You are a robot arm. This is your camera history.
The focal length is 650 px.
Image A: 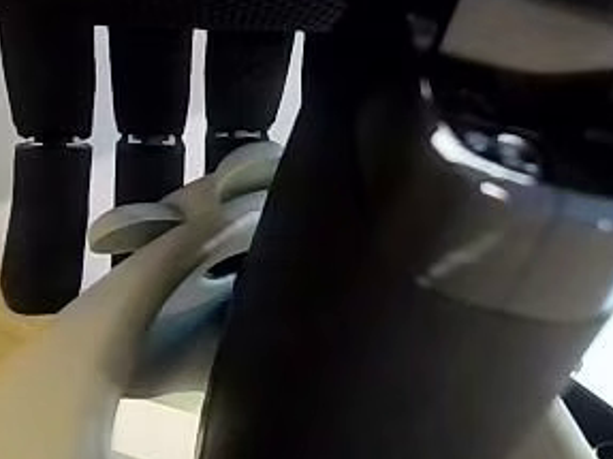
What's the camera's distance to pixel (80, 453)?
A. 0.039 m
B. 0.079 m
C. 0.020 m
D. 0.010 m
B. 0.079 m
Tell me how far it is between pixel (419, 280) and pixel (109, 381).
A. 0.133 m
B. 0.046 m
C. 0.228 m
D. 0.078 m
B. 0.046 m
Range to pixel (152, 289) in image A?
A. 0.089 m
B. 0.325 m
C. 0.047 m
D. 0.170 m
A. 0.089 m
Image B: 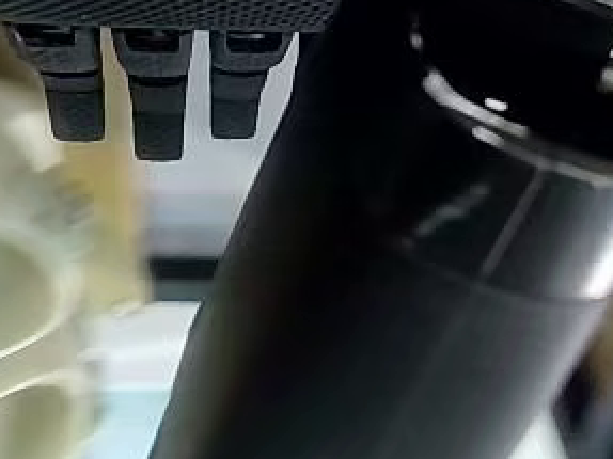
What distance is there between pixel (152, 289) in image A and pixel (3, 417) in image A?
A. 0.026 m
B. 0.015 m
A. 0.026 m
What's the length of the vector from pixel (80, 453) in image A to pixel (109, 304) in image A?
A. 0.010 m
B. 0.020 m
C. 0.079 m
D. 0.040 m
B. 0.020 m
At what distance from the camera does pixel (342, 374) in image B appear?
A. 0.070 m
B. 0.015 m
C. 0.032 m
A. 0.070 m
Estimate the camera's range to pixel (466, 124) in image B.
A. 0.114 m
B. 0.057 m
B. 0.057 m
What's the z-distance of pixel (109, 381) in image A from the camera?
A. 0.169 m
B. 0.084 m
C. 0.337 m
B. 0.084 m
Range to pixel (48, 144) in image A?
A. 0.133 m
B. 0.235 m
A. 0.133 m
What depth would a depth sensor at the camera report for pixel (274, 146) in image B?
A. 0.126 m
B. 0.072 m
B. 0.072 m
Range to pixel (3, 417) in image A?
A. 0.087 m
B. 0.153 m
A. 0.087 m
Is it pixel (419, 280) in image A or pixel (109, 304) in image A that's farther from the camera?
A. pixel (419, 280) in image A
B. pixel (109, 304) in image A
B. pixel (109, 304) in image A
